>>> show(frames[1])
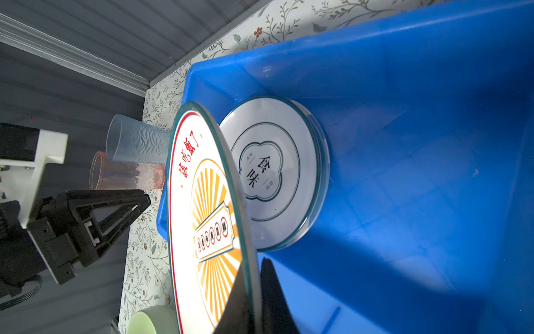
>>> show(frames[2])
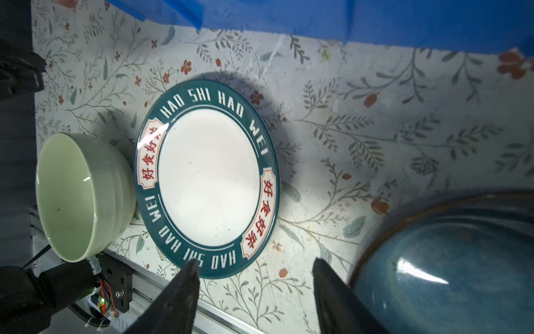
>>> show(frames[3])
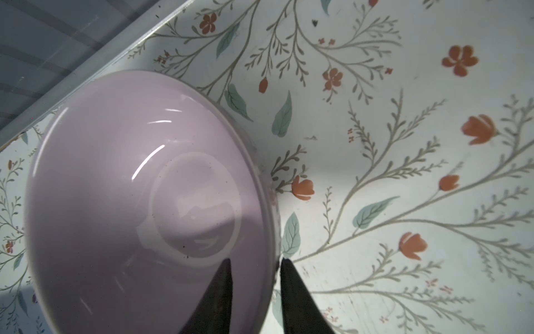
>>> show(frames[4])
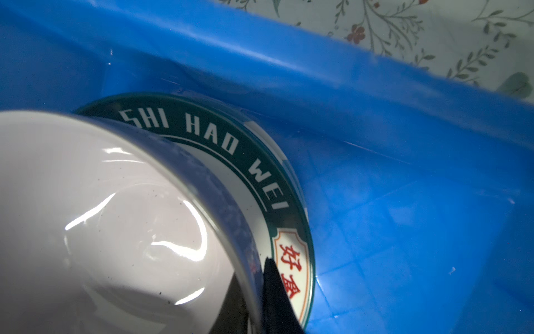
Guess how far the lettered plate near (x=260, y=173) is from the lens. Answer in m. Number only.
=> 0.111
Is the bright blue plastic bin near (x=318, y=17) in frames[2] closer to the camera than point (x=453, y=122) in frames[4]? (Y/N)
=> N
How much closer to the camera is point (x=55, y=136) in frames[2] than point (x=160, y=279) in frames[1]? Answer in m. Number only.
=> 0.205
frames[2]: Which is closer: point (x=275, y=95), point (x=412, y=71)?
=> point (x=412, y=71)
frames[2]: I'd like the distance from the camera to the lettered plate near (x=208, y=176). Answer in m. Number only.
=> 0.213
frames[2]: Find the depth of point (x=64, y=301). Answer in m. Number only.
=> 0.283
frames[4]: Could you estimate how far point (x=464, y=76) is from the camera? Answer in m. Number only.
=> 0.138
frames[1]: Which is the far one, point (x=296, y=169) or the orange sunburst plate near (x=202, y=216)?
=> point (x=296, y=169)
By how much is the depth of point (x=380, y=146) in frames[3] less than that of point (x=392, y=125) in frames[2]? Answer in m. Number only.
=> 0.022
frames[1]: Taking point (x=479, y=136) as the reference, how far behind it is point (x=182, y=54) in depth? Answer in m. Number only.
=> 0.389
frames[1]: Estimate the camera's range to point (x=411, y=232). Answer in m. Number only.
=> 0.173
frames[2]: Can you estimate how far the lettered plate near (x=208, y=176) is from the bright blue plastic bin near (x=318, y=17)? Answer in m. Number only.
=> 0.168
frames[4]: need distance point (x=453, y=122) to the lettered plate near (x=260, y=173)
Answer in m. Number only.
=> 0.081
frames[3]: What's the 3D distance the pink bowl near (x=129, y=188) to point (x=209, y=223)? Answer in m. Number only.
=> 0.065
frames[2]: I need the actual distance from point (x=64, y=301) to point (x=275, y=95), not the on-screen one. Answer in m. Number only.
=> 0.416
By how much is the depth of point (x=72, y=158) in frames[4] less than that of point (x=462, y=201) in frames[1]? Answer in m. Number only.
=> 0.070
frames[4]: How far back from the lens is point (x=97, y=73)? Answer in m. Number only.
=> 0.148
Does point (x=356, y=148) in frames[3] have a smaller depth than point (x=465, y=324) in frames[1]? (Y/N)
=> Y
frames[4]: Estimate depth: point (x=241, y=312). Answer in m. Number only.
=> 0.062
